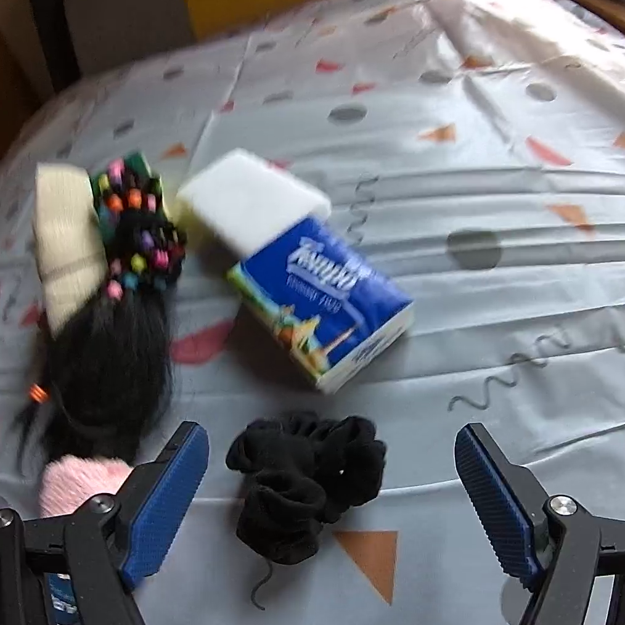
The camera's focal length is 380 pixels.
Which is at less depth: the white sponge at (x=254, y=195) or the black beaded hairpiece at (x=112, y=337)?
the black beaded hairpiece
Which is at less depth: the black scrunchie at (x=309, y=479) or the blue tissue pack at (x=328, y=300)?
the black scrunchie
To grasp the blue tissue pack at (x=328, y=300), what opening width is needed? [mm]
52 millimeters
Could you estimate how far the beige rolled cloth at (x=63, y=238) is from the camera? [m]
0.17 meters
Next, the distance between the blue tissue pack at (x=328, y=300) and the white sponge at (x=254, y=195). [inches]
4 inches
